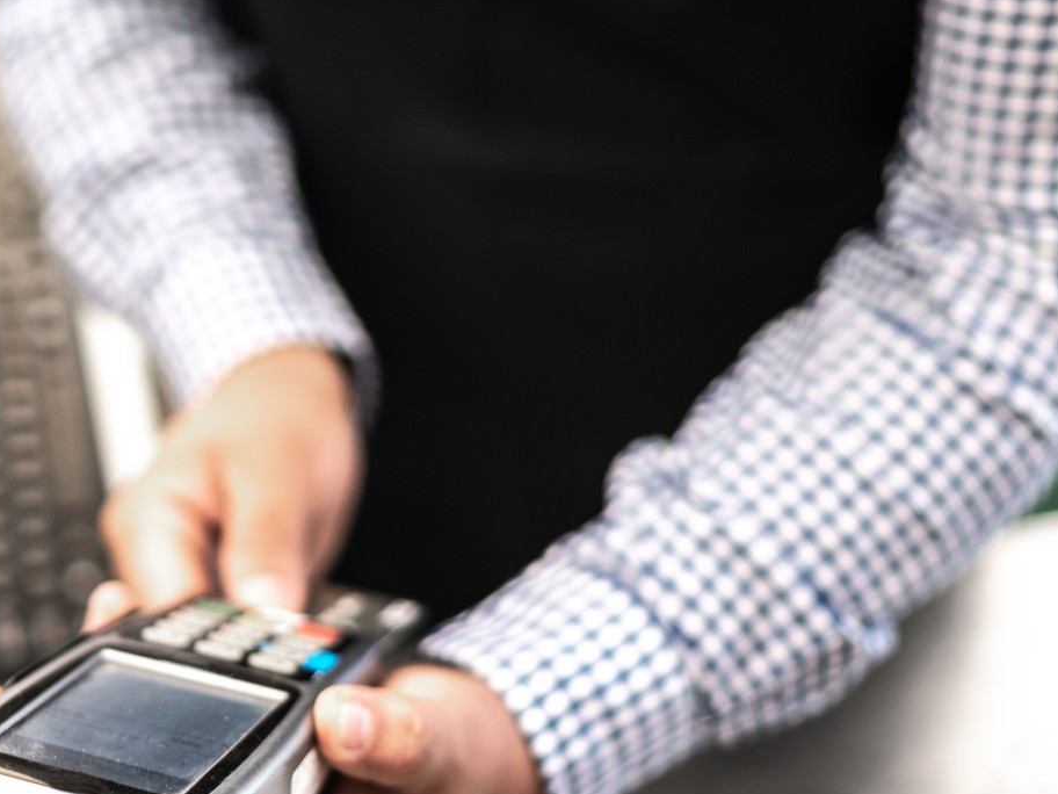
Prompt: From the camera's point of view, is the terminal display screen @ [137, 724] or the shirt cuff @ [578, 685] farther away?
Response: shirt cuff

